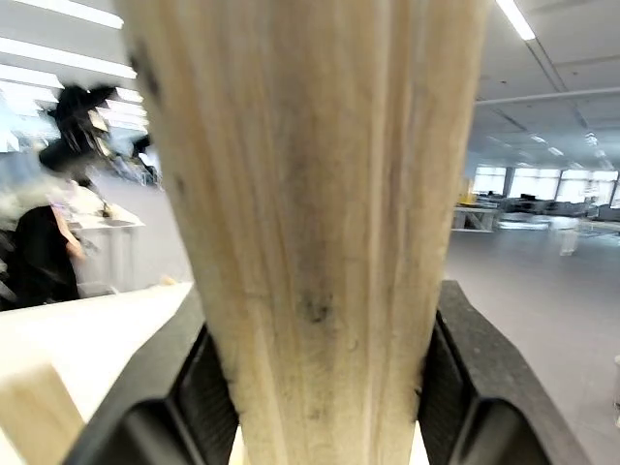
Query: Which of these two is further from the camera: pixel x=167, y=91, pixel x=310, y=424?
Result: pixel x=310, y=424
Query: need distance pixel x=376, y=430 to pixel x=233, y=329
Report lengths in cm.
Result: 4.5 centimeters
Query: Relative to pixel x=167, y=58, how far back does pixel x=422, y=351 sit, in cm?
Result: 2.0 centimeters
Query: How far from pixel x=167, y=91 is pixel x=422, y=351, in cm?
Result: 6.9 centimeters
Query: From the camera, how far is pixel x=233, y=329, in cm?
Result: 6.1 centimeters
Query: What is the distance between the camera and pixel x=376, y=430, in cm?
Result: 7.4 centimeters
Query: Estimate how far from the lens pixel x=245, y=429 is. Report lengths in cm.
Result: 7.3 centimeters
